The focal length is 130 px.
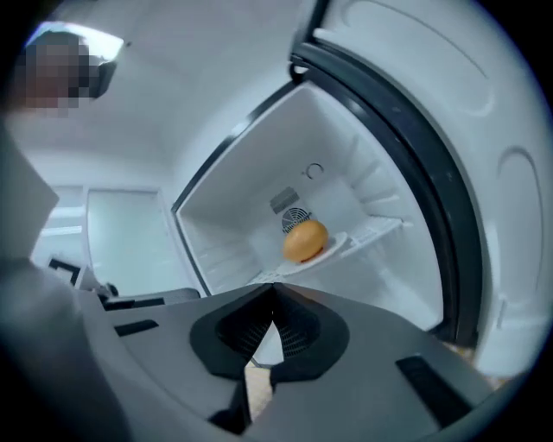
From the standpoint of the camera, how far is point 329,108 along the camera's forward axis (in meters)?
0.143

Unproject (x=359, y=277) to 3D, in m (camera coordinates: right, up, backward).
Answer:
(0.235, -0.165, -0.309)

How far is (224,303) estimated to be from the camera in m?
0.068

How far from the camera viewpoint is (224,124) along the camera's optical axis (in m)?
1.194

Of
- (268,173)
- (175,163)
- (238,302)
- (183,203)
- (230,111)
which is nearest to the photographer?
(238,302)

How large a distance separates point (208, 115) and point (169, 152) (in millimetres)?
1010

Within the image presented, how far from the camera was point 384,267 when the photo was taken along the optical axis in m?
0.280

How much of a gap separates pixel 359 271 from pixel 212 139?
67.45 inches

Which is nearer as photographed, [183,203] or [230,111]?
[183,203]

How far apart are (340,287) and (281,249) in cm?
21.1

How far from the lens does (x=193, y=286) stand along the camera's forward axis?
1292mm

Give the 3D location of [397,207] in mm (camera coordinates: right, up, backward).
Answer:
(166, 15, -141)

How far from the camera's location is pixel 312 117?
0.191 meters

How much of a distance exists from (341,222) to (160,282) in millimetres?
1693

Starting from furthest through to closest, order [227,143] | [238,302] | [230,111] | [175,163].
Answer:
[175,163] > [230,111] > [227,143] > [238,302]

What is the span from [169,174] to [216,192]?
2.215 meters

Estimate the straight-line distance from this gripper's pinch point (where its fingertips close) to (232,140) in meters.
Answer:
0.211

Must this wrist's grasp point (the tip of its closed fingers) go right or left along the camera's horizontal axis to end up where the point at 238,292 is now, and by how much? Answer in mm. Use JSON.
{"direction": "left", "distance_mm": 20}

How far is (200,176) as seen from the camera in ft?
0.737

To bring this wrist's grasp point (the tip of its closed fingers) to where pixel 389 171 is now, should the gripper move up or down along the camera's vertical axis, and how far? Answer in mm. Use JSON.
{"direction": "up", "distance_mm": 109}

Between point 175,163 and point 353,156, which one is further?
point 175,163

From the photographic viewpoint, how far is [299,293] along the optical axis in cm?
8.4

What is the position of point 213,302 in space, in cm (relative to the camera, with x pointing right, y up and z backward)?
(-3.7, -5.1, -6.7)

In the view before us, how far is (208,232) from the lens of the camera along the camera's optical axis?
0.308 metres

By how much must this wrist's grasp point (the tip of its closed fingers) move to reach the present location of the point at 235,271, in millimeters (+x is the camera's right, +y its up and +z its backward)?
(-95, -83, -207)

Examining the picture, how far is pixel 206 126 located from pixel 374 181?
1864 millimetres

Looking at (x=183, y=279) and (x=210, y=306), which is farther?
(x=183, y=279)
